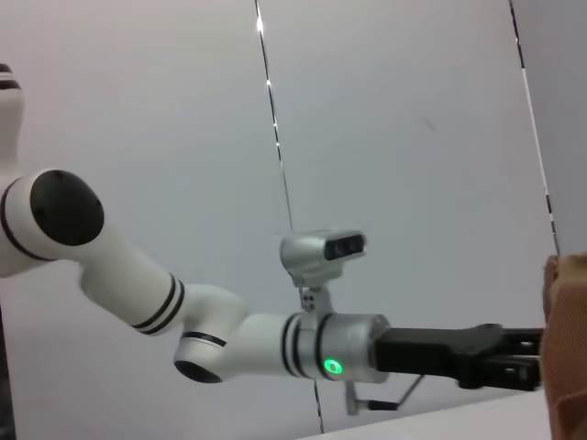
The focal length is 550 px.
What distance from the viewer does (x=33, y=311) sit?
0.78 metres

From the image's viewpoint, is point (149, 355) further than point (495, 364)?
Yes

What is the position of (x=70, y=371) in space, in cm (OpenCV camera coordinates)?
(-32.1, 21.1, 78.4)

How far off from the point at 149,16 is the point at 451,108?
0.48 m

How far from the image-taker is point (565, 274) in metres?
0.33

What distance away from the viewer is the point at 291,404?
0.81 m

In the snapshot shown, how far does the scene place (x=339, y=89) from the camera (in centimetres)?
85.8

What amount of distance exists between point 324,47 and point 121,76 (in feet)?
1.01

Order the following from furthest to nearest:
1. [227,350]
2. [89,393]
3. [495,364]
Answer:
[89,393], [227,350], [495,364]

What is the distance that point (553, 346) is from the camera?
1.014 ft

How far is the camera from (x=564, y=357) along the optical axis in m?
0.30

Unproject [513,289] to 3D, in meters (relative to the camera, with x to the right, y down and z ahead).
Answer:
(0.330, 0.105, 0.864)

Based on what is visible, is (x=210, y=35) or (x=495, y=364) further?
(x=210, y=35)

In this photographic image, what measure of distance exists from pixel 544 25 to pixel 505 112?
136 mm

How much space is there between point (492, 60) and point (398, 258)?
0.35 meters

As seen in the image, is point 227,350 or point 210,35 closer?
point 227,350

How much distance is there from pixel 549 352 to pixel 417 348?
0.16 metres

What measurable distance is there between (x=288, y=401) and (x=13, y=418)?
380mm

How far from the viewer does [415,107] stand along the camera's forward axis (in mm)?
868

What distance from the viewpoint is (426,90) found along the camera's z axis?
0.87 m

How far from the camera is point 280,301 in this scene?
0.83m

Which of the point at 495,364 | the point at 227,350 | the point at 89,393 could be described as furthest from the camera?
the point at 89,393

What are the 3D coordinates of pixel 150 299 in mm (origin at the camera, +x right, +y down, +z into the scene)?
(-135, 71, 507)
